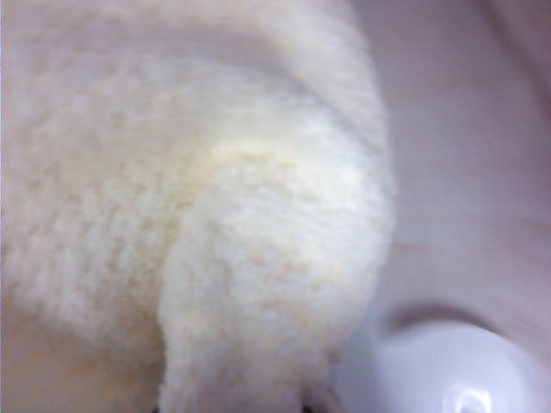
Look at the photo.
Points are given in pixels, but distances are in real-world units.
<question>Can you measure the point at (524, 151) to the point at (469, 295)?</question>
<answer>0.064 meters</answer>
<question>In this picture, how far from the camera is the point at (469, 295)?</question>
<answer>0.159 meters</answer>
<question>What's the distance from my viewpoint to the point at (452, 207)?</question>
<answer>0.165 meters</answer>
<question>For this image, determine the depth of the point at (483, 32).</question>
<answer>0.171 meters</answer>
<question>camera to the point at (524, 220) distance pls</question>
<answer>0.160 meters</answer>
<question>What depth would a depth sensor at the camera report for the point at (505, 336)?</question>
<answer>0.155 meters</answer>
<question>How far from the camera would you say the point at (524, 151) is?</question>
<answer>0.163 meters</answer>
